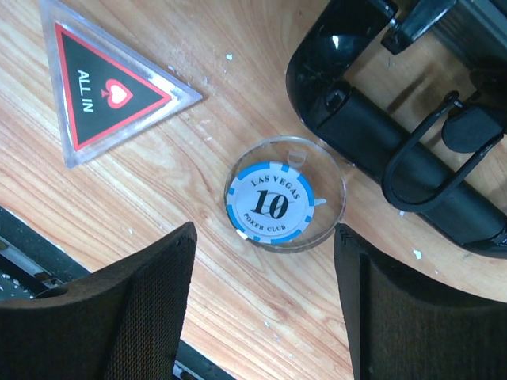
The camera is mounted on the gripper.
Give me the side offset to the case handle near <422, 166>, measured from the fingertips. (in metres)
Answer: right 0.063
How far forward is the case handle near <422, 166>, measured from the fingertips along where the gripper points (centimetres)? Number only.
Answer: 1.3
